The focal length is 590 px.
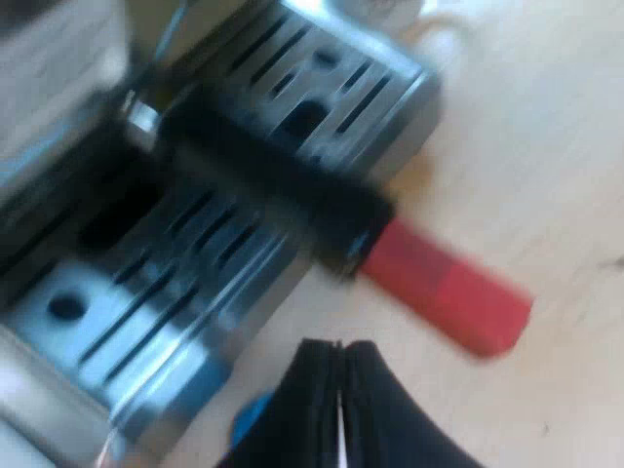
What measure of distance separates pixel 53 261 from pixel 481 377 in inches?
9.85

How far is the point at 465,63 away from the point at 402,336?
0.238 m

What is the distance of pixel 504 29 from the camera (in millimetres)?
496

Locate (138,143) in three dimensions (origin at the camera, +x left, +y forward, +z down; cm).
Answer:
(10.3, 33.8, -6.0)

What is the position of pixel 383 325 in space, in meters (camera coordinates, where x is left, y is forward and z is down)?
(-0.040, 0.368, 0.047)

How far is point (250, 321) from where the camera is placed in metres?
0.317

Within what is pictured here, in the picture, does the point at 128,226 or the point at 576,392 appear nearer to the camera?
the point at 128,226

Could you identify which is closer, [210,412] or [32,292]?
[32,292]

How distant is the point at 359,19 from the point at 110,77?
0.176m

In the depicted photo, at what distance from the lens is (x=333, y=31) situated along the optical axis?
0.395 meters

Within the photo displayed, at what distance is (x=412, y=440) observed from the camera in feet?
0.261

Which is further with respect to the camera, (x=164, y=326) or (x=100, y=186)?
(x=100, y=186)

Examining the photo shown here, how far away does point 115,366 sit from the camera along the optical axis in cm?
28.4

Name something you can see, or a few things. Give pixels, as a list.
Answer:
- handle (283, 185)

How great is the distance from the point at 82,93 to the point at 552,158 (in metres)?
0.322

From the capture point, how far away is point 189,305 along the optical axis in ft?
0.986

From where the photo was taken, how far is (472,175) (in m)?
0.425

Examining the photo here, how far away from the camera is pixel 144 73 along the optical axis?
34.4 centimetres
